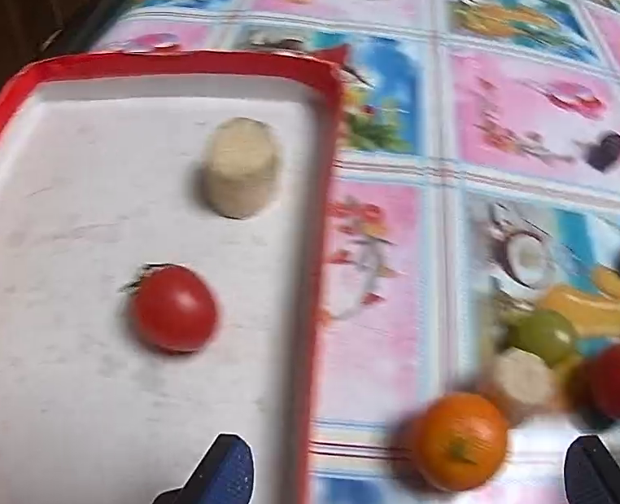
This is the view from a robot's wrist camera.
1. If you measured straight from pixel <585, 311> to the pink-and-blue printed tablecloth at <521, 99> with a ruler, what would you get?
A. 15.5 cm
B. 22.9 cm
A
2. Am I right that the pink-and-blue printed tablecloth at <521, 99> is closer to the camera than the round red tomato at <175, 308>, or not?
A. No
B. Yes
A
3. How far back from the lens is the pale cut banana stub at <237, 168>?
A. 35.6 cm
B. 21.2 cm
B
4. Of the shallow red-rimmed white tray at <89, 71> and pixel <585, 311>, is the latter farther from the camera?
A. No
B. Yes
A
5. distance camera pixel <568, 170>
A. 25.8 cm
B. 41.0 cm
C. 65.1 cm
A
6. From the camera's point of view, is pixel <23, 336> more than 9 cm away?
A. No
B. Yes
B
